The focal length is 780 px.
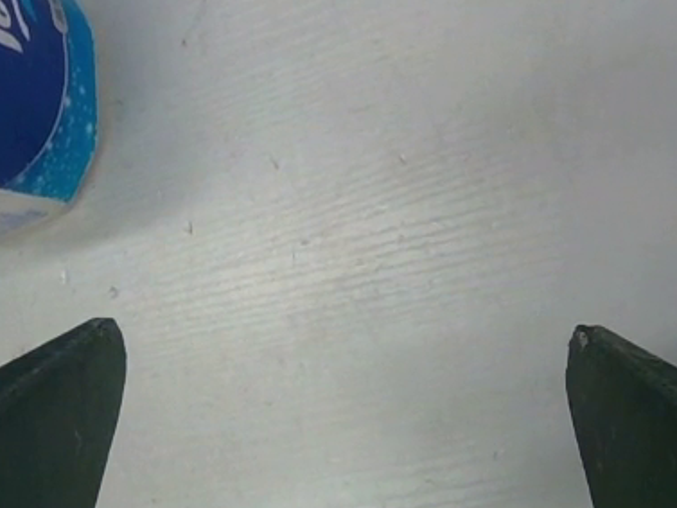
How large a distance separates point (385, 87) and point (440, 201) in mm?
45

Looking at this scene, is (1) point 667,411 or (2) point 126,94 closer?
(1) point 667,411

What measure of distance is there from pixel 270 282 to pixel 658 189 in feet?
0.434

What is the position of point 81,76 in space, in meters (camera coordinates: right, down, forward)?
(-0.091, -0.063, 0.278)

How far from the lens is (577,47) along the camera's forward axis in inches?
9.93

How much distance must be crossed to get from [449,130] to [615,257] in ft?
0.223

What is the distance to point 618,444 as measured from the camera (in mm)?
119

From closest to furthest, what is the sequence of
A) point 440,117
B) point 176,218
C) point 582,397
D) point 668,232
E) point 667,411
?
point 667,411 < point 582,397 < point 668,232 < point 440,117 < point 176,218

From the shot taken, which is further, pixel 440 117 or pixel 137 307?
pixel 137 307

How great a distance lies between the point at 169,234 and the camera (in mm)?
286

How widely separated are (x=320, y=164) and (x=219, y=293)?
58mm

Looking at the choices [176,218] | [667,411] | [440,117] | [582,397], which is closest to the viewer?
[667,411]

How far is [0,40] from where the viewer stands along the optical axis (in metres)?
0.235

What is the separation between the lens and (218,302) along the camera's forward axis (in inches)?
10.99

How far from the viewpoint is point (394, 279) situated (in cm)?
26.4

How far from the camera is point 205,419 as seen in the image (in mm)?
278

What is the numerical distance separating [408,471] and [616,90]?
0.142 meters

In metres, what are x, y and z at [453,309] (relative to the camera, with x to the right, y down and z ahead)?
(0.038, 0.018, 0.258)

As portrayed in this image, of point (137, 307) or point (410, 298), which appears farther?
point (137, 307)

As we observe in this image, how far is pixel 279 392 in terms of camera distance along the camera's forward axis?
27.2cm

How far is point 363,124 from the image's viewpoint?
26.9 centimetres

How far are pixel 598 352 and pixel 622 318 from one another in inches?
4.79

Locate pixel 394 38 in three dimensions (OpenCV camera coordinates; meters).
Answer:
(0.019, -0.075, 0.268)
